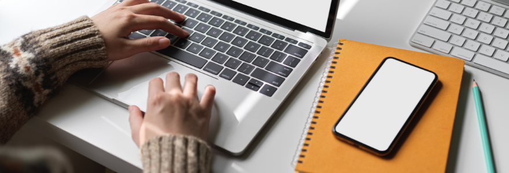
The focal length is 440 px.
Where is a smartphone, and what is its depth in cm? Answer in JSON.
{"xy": [384, 105], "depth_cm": 50.9}
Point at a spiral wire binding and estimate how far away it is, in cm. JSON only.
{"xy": [316, 103], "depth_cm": 53.2}
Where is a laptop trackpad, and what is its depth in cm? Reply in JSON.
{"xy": [140, 75], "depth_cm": 57.5}
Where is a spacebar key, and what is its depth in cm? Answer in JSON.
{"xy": [183, 56], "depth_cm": 59.4}
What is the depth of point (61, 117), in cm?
53.5
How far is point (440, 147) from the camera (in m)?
0.488
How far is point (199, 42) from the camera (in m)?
0.610
